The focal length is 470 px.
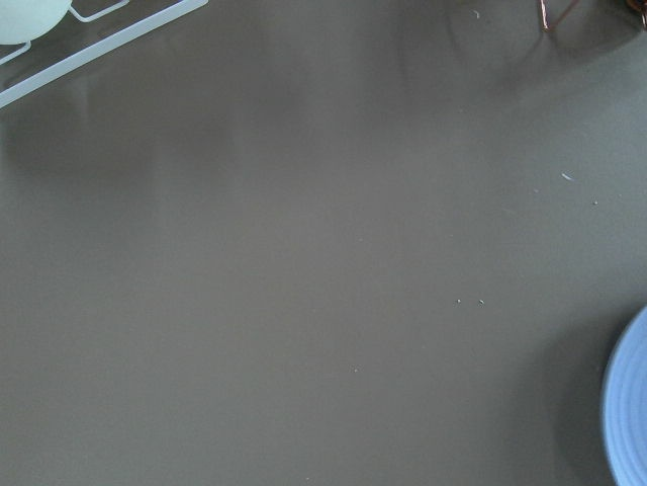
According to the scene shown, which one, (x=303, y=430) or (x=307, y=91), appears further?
(x=307, y=91)

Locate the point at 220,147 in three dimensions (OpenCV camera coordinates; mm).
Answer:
(-73, -70, 335)

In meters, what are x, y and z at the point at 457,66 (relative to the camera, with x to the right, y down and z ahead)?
(0.099, -0.134, 0.350)

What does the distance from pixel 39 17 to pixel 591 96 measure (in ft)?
1.220

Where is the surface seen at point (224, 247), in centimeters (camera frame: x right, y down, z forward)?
(-6.9, 0.1, 32.6)

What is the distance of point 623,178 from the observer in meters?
0.346

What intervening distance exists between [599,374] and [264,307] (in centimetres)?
23.7

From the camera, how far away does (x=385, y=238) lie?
0.332 meters

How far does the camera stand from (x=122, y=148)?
1.092ft

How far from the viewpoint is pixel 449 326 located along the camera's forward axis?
325mm

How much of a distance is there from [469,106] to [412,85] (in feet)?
0.146

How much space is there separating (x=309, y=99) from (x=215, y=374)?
0.668 ft

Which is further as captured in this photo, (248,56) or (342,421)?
(248,56)

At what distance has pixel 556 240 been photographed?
337 millimetres

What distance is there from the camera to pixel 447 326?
1.068ft

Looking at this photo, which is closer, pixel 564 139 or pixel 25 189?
pixel 25 189

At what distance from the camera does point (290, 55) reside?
13.64 inches

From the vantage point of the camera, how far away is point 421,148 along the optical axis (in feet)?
1.119

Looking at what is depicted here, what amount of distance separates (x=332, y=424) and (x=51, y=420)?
7.27 inches

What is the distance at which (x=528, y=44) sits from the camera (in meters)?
0.356

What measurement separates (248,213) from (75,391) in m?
0.164
